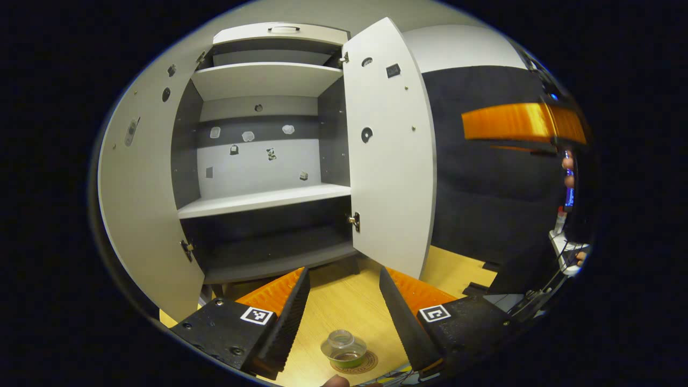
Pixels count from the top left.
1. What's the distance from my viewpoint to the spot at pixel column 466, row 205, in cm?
The depth is 83.1 cm.
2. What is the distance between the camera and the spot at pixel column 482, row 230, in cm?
About 84.6 cm from the camera.
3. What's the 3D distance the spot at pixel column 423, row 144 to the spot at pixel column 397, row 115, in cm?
approx 8.6 cm
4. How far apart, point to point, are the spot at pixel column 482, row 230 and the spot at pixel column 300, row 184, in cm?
My estimate is 116.0 cm.
